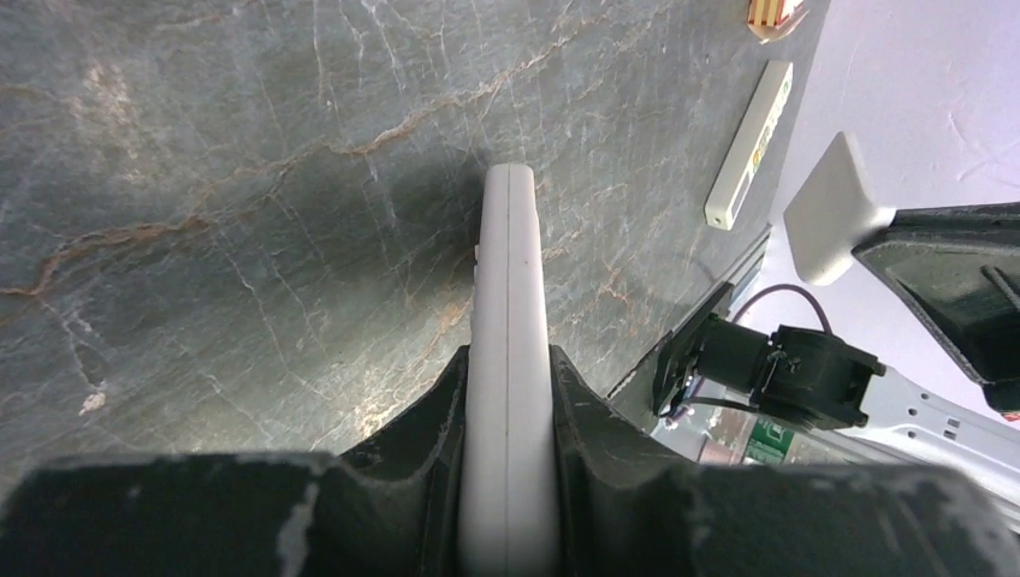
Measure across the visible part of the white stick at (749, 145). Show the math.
Physical span ≈ 15.4 cm
Edge pixels: (713, 228), (786, 61)
Span in the image = √((786 − 713)² + (228 − 61)²) = 182 px
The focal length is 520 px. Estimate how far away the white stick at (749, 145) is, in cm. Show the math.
Distance from the camera = focal length × physical span / span in the image = 520 × 15.4 / 182 = 44.0 cm
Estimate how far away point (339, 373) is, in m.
0.155
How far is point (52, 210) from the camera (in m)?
0.088
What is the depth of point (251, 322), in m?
0.126
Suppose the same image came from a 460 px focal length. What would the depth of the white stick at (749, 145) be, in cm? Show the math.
Distance from the camera = focal length × physical span / span in the image = 460 × 15.4 / 182 = 38.9 cm
